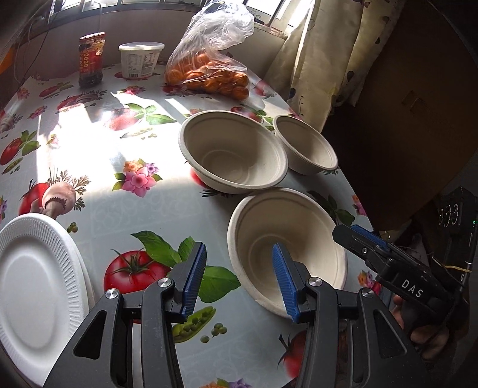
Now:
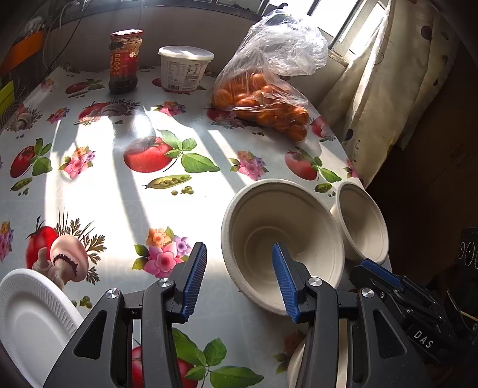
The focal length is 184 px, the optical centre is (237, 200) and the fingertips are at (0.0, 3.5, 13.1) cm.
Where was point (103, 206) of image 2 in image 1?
[87, 156]
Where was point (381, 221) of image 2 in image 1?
[327, 144]
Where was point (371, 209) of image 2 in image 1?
[314, 136]
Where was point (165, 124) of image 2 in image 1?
[130, 100]
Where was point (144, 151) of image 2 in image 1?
[117, 118]
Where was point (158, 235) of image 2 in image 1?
[132, 164]
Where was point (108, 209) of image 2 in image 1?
[91, 157]
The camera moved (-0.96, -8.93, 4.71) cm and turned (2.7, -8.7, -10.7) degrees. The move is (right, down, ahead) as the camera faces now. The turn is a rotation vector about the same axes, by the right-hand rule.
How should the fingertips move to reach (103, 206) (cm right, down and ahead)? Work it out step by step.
In image 1: (87, 156)
Lens distortion: too large to triangulate
Depth ≈ 16.1 cm
Right of the camera ≈ -14.5 cm
Down from the camera ≈ 0.7 cm
From the fingertips = (right, down, depth) − fingertips = (-14.5, 0.7, 16.1) − (0.0, 3.5, 13.1) = (-14.5, -2.8, 3.0) cm
Between the fingers? no
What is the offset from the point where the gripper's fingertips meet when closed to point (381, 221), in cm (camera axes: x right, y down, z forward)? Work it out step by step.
In image 1: (327, 144)
Lens distortion: too large to triangulate
Depth ≈ 23.4 cm
Right of the camera ≈ 23.7 cm
Down from the camera ≈ 3.4 cm
From the fingertips = (right, down, depth) − fingertips = (23.7, 3.4, 23.4) − (0.0, 3.5, 13.1) = (23.7, -0.1, 10.3) cm
Between the fingers? no
